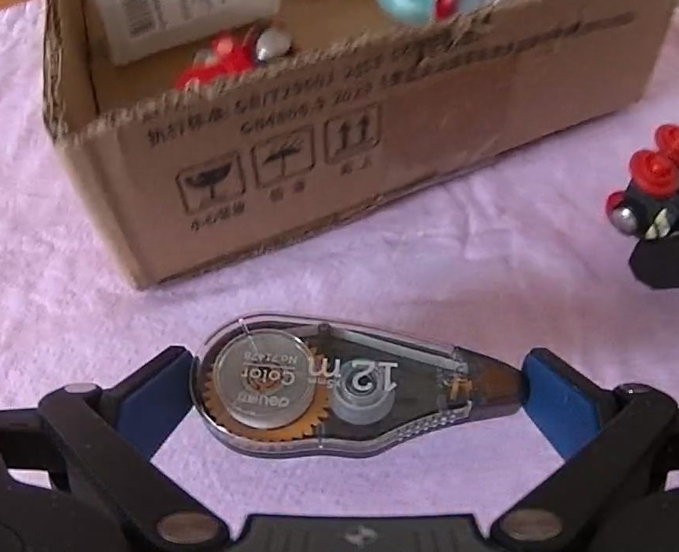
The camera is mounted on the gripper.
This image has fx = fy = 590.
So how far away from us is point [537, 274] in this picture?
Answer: The camera is 8.1in from point [537, 274].
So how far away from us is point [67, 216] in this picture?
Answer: The camera is 8.7in from point [67, 216].
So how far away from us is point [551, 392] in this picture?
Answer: The camera is 5.0in from point [551, 392].
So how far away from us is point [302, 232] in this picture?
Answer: The camera is 8.3in from point [302, 232].
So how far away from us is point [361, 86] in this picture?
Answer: The camera is 6.6in from point [361, 86].
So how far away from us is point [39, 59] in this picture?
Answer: The camera is 11.2in from point [39, 59].
